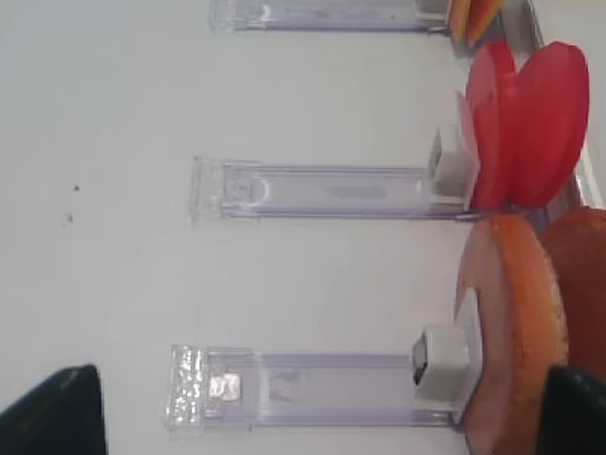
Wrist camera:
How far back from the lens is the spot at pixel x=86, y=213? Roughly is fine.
Approximately 39 centimeters.
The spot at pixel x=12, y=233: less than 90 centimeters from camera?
Yes
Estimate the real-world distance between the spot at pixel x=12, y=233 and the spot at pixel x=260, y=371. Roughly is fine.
Roughly 15 centimeters.
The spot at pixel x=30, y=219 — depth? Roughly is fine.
Around 39 centimeters.
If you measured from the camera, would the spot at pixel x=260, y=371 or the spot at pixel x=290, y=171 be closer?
The spot at pixel x=260, y=371 is nearer.
